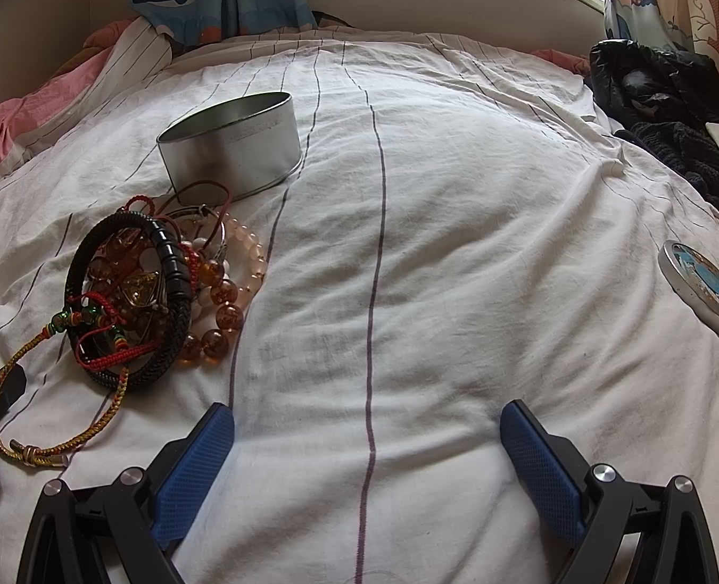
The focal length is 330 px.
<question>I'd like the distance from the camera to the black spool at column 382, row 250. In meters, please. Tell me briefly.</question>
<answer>I can't answer that: there isn't a black spool in the photo.</answer>
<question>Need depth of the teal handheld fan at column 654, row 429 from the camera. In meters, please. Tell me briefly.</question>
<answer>No teal handheld fan in view, so I can't say.</answer>
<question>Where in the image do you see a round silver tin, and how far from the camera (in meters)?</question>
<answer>column 232, row 146, 0.166 m</answer>
